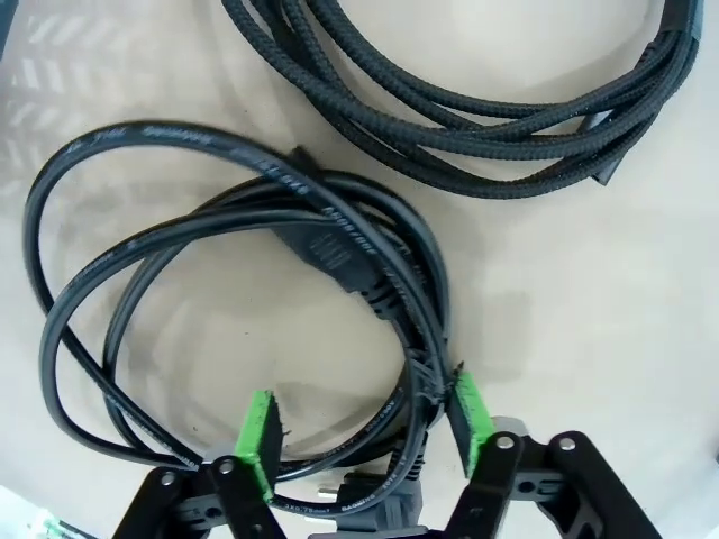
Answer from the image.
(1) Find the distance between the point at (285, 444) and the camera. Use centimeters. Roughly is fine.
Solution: 17 centimeters
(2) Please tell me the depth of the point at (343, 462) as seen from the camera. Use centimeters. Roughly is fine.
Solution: 17 centimeters
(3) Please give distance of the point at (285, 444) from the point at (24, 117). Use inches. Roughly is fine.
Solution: 7 inches
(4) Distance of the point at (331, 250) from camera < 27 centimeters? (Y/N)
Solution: Y
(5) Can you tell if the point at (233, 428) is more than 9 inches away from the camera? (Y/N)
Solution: N
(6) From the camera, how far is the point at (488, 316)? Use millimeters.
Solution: 145 millimeters
